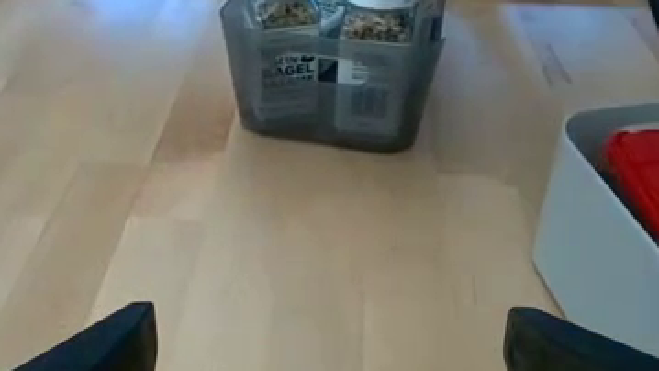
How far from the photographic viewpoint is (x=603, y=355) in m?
0.085

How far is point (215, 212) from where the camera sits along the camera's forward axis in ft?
1.165

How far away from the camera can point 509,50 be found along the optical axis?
521 mm

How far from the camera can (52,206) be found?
349mm

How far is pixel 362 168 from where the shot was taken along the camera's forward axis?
0.394 meters

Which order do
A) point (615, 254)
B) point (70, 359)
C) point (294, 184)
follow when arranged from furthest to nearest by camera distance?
point (294, 184)
point (615, 254)
point (70, 359)

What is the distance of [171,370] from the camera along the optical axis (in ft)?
0.888

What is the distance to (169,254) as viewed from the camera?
326mm

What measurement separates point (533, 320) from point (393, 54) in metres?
0.276

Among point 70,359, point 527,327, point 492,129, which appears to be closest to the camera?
point 70,359

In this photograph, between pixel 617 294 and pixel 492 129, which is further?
pixel 492 129

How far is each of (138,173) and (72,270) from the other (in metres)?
0.088

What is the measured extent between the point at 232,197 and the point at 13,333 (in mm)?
147

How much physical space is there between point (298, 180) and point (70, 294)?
154mm

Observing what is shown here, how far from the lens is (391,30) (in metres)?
0.353

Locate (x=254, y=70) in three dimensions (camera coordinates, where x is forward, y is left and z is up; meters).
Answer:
(0.382, 0.049, 0.073)

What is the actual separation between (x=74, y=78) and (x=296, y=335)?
0.986 ft

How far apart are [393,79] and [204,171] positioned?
132mm

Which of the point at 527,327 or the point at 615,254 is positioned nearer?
the point at 527,327

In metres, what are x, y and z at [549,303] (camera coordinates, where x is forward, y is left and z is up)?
(0.318, -0.113, -0.062)

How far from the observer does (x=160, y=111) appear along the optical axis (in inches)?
17.02

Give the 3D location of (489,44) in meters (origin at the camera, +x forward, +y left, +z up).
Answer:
(0.528, -0.132, 0.117)

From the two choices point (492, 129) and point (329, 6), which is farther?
point (492, 129)
